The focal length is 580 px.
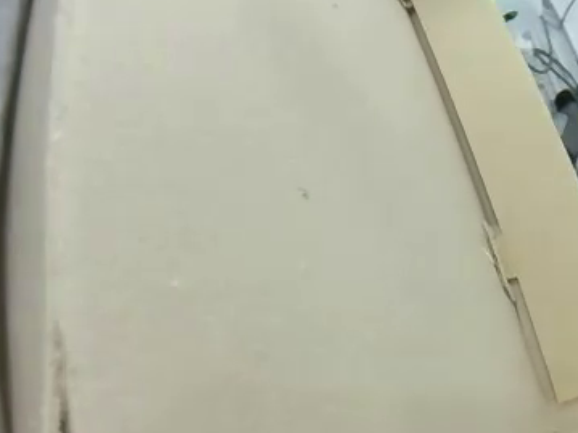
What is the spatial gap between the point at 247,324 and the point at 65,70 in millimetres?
56

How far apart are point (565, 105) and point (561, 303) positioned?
0.630 m

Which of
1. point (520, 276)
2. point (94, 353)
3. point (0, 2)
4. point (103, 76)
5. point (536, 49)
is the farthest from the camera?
point (536, 49)

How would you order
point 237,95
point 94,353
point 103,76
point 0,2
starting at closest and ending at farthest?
1. point 94,353
2. point 103,76
3. point 237,95
4. point 0,2

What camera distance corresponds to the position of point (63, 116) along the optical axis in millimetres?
89

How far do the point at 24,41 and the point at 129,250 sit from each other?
10.7cm

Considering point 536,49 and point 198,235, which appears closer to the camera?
point 198,235

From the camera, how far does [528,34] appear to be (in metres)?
0.749

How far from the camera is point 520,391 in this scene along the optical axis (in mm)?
192

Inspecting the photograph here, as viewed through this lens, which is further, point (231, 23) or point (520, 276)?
point (520, 276)

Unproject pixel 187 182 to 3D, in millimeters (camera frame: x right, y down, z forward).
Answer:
(-19, -7, 108)

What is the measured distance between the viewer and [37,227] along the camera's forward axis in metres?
0.082

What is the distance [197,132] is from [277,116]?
0.105ft

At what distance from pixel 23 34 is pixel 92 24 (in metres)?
0.077

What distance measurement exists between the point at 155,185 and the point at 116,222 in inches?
0.50

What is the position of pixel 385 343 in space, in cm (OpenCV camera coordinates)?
(2.4, 3.2, 14.2)

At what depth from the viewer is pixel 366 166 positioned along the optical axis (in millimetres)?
172

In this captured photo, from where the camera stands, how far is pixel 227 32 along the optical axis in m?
0.141

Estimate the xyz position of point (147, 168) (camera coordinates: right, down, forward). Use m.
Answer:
(-0.025, -0.009, 0.101)

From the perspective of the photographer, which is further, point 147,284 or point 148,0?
point 148,0

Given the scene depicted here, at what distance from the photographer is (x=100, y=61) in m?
0.100

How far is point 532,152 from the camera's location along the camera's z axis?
0.238m

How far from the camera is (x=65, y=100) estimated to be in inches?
3.56
